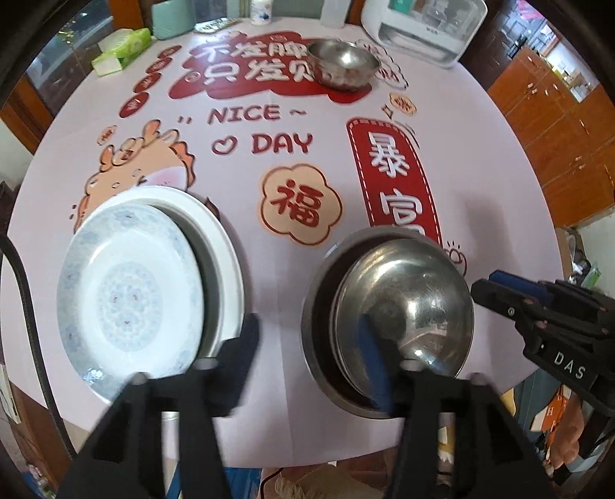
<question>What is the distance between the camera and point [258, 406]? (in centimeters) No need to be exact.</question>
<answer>18 centimeters.</answer>
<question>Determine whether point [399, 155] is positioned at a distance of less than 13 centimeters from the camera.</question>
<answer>No.</answer>
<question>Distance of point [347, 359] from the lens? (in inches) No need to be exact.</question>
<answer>5 inches.</answer>
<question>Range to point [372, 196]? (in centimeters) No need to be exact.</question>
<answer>24 centimeters.</answer>
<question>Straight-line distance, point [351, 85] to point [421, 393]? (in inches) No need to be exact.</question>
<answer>14 inches.</answer>
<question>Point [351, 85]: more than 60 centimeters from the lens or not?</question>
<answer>No.</answer>
